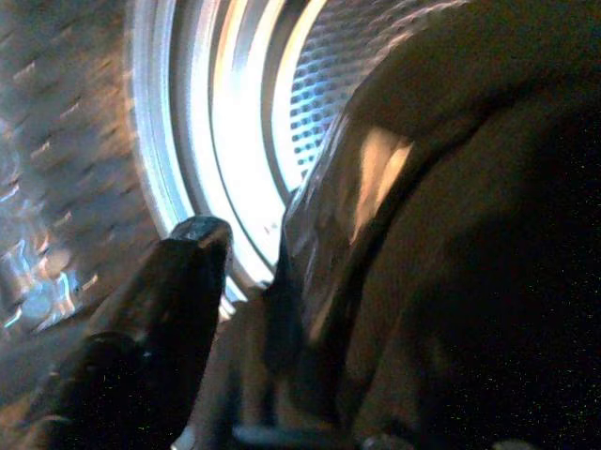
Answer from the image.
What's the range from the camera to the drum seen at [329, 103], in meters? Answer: 0.444 m
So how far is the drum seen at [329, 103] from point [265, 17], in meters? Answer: 0.115 m
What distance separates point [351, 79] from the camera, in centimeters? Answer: 43.5 cm
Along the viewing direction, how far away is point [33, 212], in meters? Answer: 0.319 m
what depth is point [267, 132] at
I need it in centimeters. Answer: 45.2 cm
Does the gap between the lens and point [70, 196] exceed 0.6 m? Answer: no
